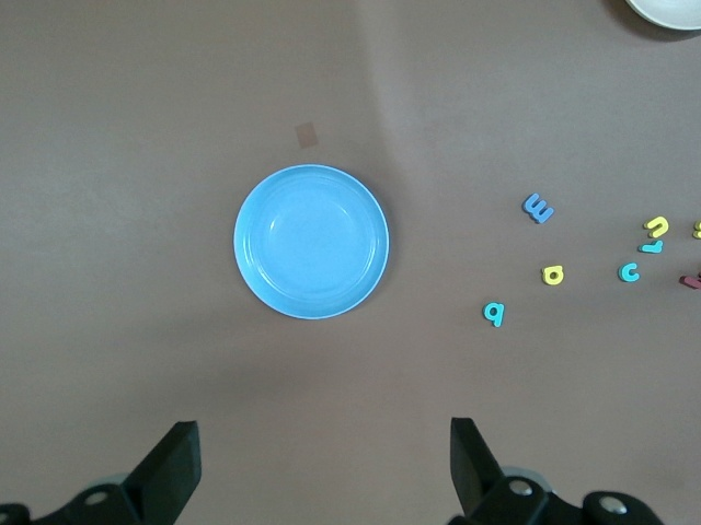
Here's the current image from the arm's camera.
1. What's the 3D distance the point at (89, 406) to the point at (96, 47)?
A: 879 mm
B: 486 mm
B
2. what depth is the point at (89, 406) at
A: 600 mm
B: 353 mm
A
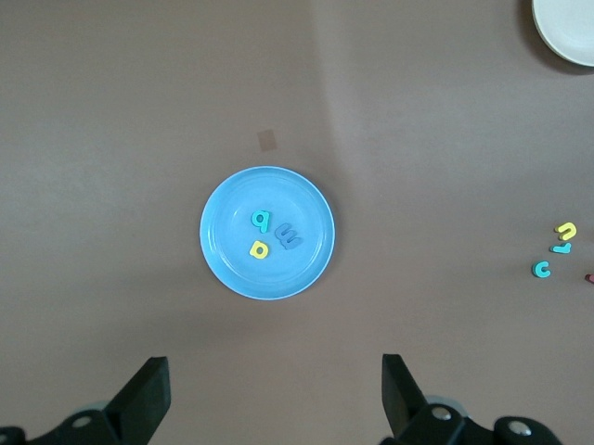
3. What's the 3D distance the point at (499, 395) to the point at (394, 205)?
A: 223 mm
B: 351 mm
B
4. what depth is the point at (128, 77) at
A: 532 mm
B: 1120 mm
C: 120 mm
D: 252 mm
A
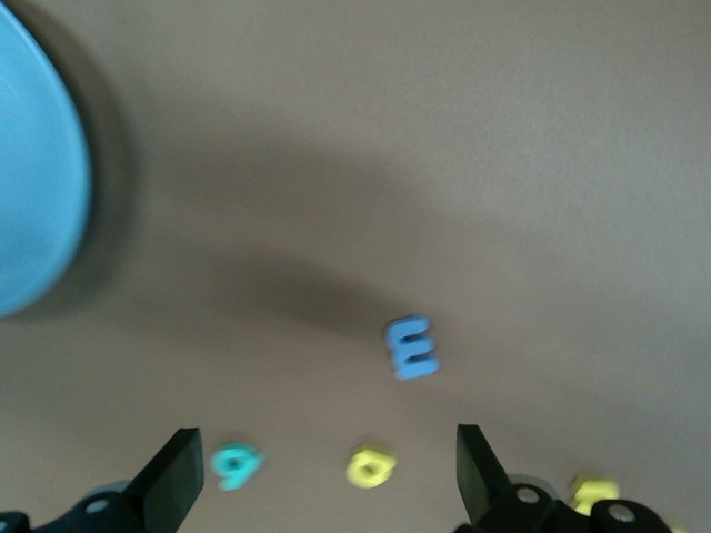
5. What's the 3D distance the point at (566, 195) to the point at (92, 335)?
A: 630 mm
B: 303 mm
B
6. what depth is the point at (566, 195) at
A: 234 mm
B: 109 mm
A
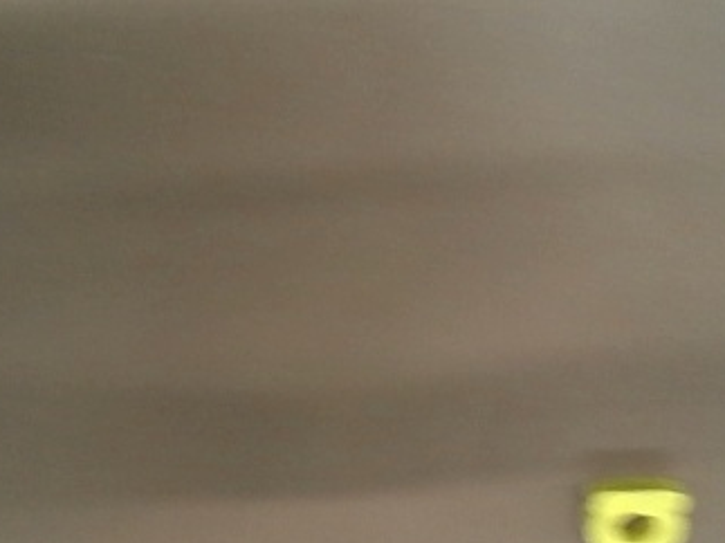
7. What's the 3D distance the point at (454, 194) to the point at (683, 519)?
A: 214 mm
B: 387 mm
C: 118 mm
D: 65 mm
C
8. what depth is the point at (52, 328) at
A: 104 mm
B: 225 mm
B
